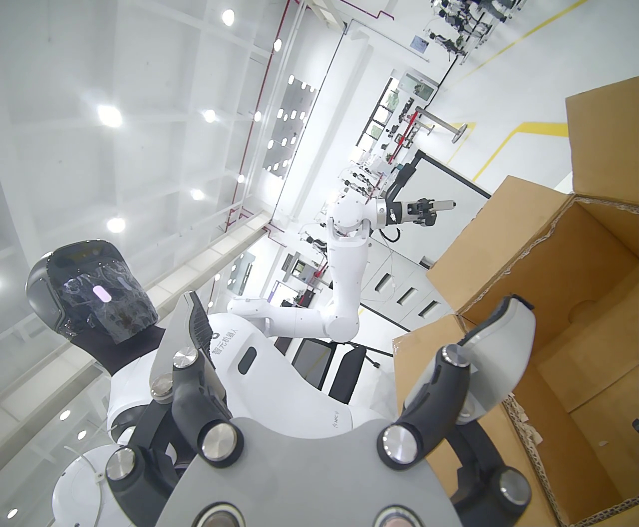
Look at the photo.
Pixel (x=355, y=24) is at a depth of 4.35m.
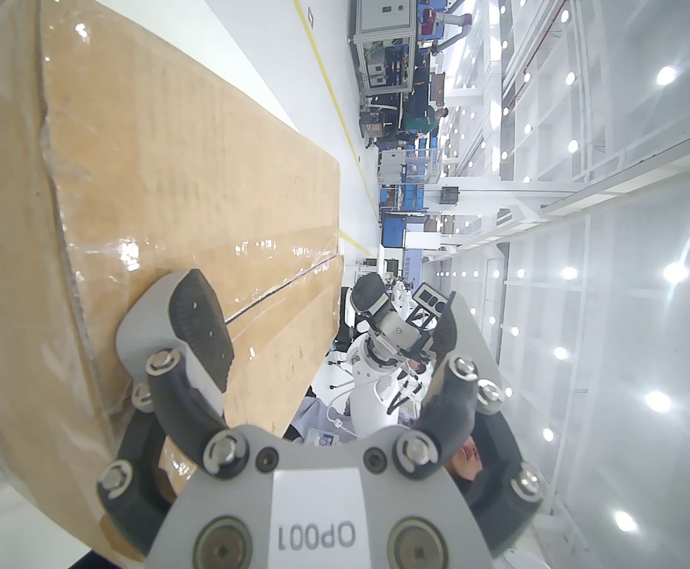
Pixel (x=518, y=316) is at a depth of 5.44m.
